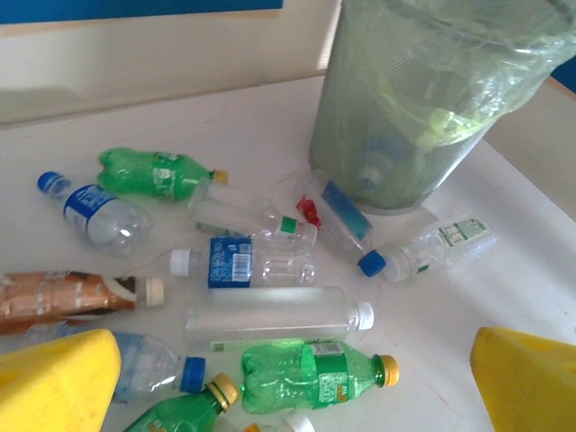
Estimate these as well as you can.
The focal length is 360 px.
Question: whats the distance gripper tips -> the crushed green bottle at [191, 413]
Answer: About 26.1 cm

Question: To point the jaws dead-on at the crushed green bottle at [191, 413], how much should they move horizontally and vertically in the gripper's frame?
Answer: Left 8.6 cm / down 21.1 cm

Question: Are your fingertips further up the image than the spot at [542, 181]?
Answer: No

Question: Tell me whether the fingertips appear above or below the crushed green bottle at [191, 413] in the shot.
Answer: Above

